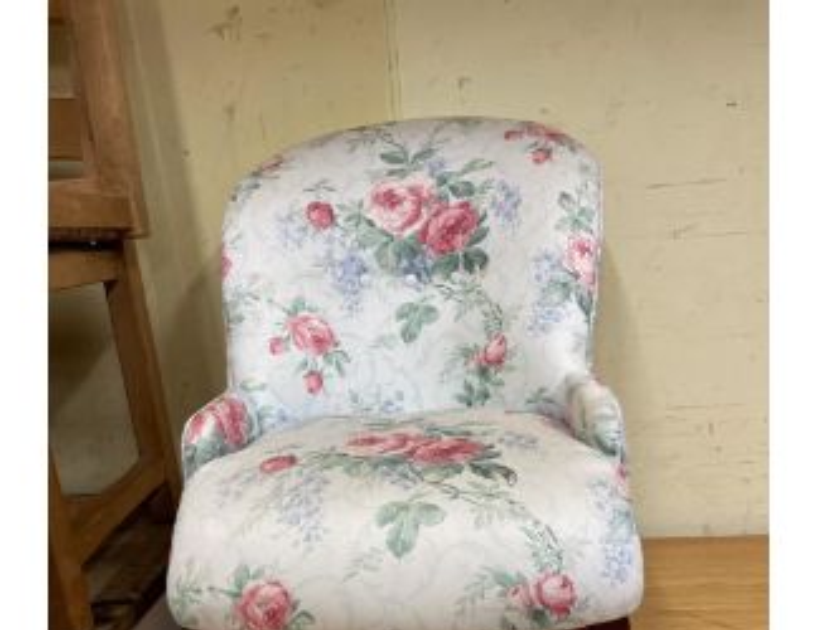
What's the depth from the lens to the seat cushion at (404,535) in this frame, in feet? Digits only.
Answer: 4.2
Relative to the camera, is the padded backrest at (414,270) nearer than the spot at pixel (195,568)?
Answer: no
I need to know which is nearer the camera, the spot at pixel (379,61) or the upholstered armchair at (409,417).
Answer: upholstered armchair at (409,417)
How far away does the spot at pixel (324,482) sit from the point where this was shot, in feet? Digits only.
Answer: 4.4
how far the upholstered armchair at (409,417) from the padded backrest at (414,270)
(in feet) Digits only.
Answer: 0.6
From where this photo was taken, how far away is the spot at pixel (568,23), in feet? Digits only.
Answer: 5.8
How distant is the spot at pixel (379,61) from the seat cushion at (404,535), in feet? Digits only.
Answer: 2.6
